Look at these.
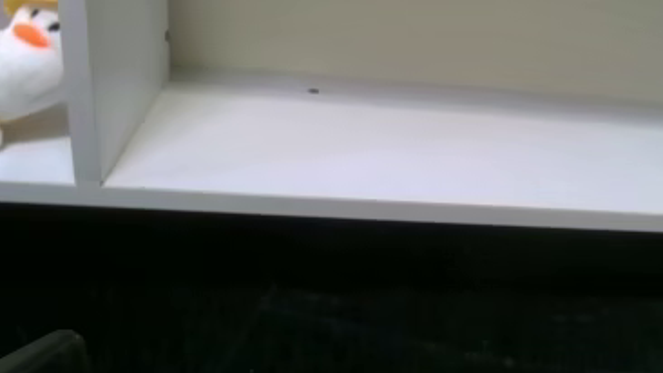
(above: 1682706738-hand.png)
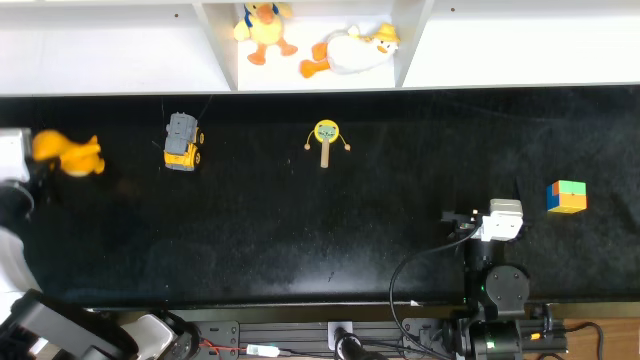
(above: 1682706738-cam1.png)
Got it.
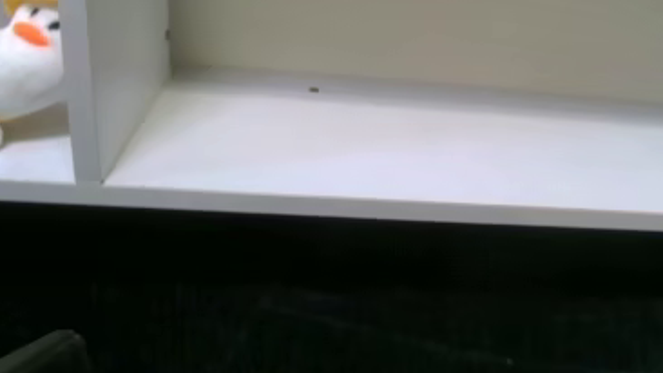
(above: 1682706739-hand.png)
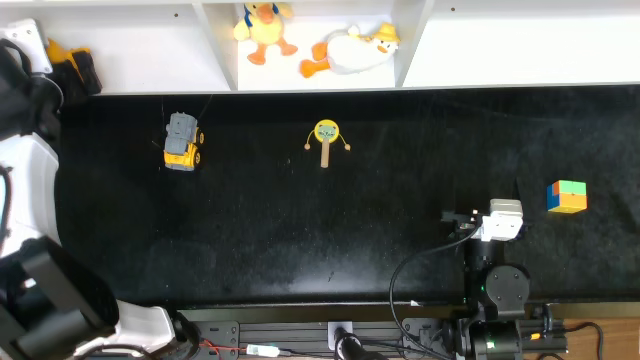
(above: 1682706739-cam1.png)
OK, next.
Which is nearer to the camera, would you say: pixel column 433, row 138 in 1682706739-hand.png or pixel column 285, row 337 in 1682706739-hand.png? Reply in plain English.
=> Pixel column 285, row 337 in 1682706739-hand.png is closer.
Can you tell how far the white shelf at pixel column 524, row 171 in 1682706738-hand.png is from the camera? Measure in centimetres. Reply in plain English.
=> Somewhere near 37.0 cm.
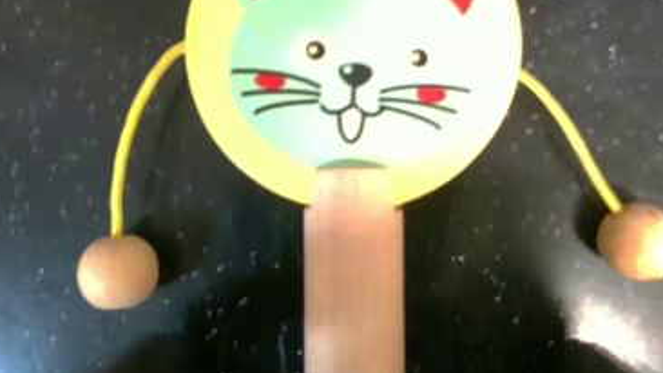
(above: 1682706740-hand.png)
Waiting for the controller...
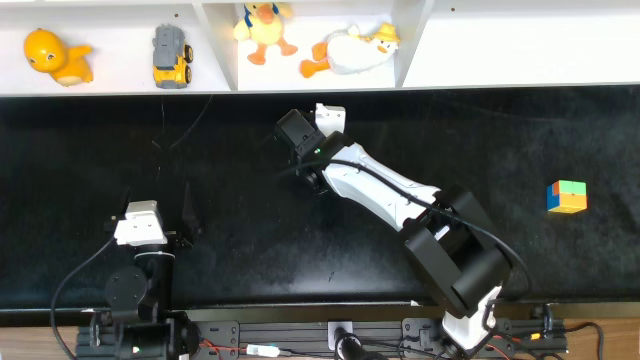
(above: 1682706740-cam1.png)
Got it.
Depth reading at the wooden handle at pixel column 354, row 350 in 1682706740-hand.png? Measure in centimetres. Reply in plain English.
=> Approximately 9.0 cm.
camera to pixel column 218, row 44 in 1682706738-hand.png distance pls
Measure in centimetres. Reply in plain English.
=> The camera is 48.4 cm from pixel column 218, row 44 in 1682706738-hand.png.
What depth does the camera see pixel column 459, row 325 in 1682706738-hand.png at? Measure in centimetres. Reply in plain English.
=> Depth: 34.8 cm.
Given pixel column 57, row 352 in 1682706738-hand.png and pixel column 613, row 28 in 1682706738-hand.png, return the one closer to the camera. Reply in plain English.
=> Pixel column 57, row 352 in 1682706738-hand.png is closer.
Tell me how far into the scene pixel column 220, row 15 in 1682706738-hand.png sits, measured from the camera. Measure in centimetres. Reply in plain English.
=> Pixel column 220, row 15 in 1682706738-hand.png sits about 47.2 cm away.
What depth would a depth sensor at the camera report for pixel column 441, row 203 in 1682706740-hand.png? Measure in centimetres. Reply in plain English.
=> The depth is 10.0 cm.
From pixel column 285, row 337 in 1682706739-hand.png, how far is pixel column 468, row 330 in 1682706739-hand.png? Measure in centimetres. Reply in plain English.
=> roughly 10.5 cm
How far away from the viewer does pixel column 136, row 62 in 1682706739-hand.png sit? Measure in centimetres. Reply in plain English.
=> 36.1 cm.
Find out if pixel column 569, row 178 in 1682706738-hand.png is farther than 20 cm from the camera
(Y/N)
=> Y
